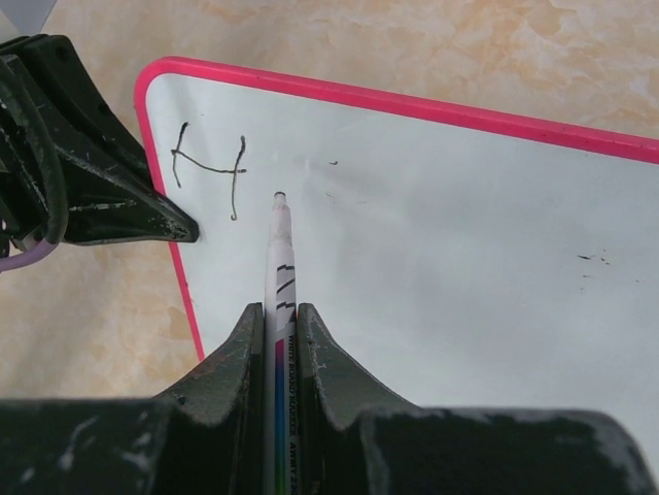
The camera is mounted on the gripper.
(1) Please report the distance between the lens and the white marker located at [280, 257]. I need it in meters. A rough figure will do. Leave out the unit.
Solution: 0.15
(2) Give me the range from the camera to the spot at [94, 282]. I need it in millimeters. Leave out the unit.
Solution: 425
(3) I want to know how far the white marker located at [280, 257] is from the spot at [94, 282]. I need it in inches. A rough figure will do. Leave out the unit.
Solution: 14
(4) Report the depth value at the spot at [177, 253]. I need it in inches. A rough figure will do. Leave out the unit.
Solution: 10
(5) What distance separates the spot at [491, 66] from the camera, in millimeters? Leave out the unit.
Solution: 373
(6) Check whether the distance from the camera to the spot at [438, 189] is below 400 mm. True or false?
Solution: True
